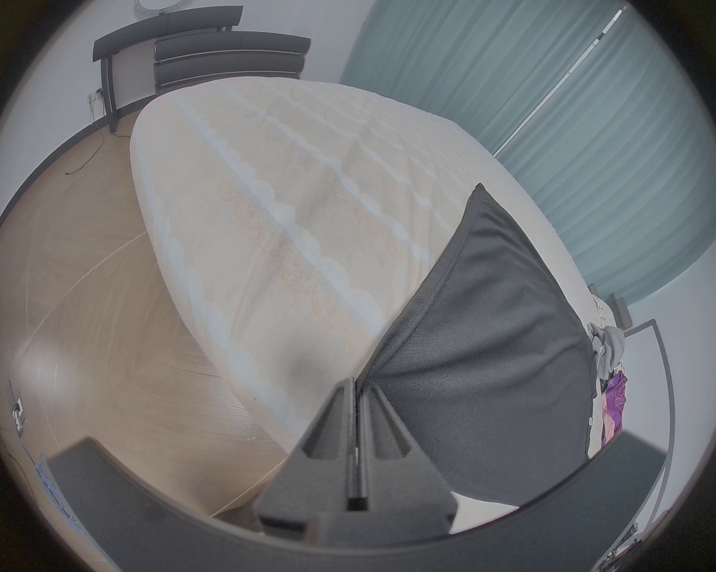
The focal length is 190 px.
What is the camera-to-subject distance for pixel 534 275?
0.242m

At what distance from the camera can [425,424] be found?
10.2 cm

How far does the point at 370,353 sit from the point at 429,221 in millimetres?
152

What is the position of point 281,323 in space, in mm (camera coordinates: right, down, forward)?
(-41, 20, 101)

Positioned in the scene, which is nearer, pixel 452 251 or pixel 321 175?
pixel 321 175

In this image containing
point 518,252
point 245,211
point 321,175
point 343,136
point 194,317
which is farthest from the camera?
point 518,252

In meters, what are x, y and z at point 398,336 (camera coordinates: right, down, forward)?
(0.026, 0.032, 0.117)

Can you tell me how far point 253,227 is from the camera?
115 mm

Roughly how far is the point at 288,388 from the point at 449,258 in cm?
16.7

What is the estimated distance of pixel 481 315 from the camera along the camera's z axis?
157 millimetres

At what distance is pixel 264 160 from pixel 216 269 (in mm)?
108

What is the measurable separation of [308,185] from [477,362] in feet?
0.658

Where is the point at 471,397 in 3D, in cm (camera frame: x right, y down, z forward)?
(8.7, 8.5, 12.1)

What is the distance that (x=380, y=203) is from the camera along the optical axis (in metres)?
0.172

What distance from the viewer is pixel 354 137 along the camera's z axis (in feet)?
0.718

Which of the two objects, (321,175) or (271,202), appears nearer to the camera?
(271,202)

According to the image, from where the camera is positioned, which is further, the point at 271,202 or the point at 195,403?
the point at 195,403

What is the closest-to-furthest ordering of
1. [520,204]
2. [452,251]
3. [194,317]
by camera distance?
1. [194,317]
2. [452,251]
3. [520,204]

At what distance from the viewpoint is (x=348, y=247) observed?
13.7 centimetres

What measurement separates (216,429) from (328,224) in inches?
20.73

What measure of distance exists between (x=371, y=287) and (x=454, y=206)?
19.3cm

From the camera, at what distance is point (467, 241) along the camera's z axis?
202mm

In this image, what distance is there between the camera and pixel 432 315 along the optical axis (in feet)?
0.448
